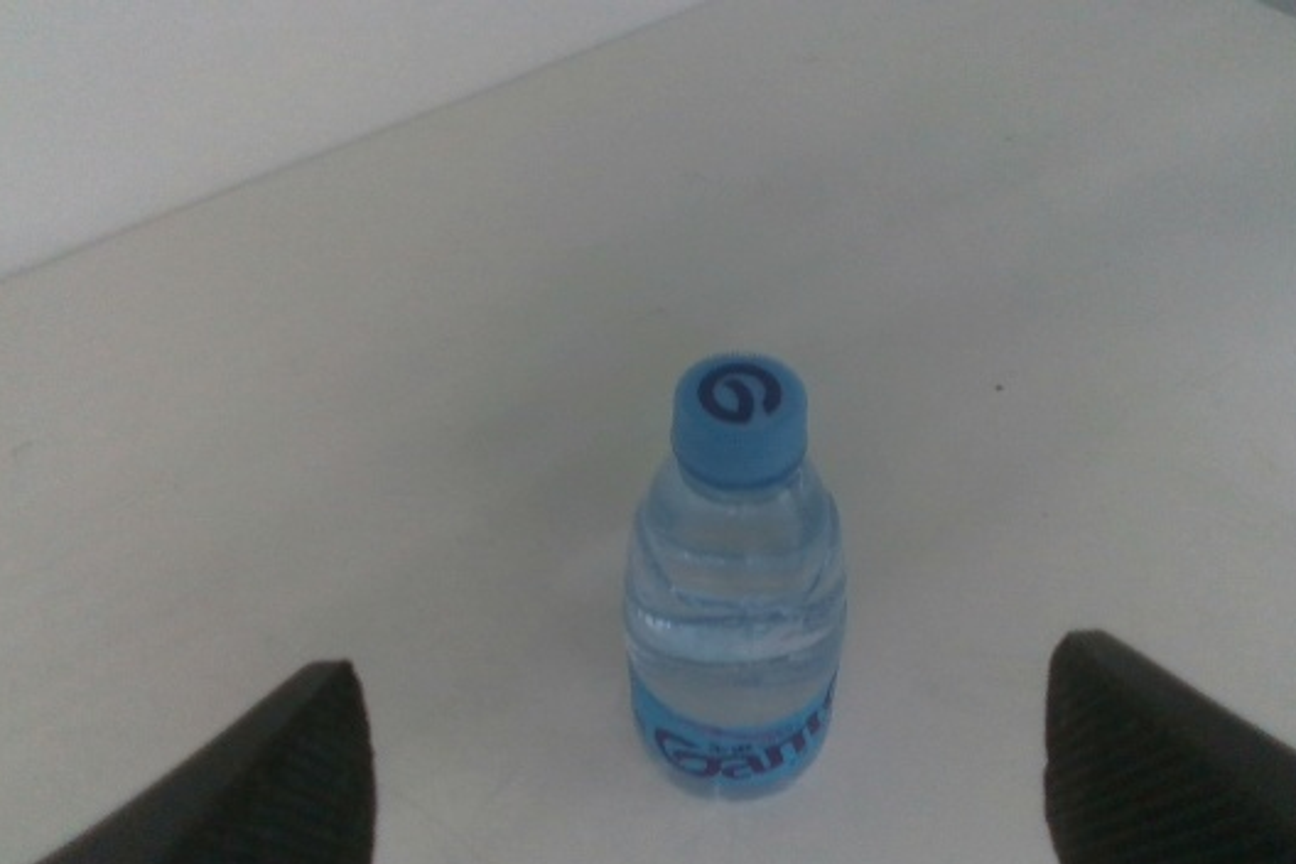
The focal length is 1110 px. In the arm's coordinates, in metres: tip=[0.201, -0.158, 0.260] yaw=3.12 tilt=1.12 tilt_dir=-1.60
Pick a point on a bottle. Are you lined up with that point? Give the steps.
Bottle: pixel (737, 590)
Spot straight below the gripper: below the image
Offset right in the image ≈ 0.011 m
Offset up in the image ≈ 0.112 m
Image right, in the arm's axes = (cos(yaw), sin(yaw)) = (cos(3.12), sin(3.12)) = (-1.000, 0.022)
Image up, in the arm's axes = (-sin(yaw), cos(yaw)) = (-0.022, -1.000)
Move = offset right × image right + offset up × image up = 0.011 × (-1.000, 0.022) + 0.112 × (-0.022, -1.000) = (-0.013, -0.112) m
New position = tip + move = (0.201, -0.158) + (-0.013, -0.112) = (0.188, -0.270) m
Distance to move = √((-0.013)² + (-0.112)²) = 0.113 m
Lined up (within 0.02 m)? 0.113 ≥ 0.02, so no
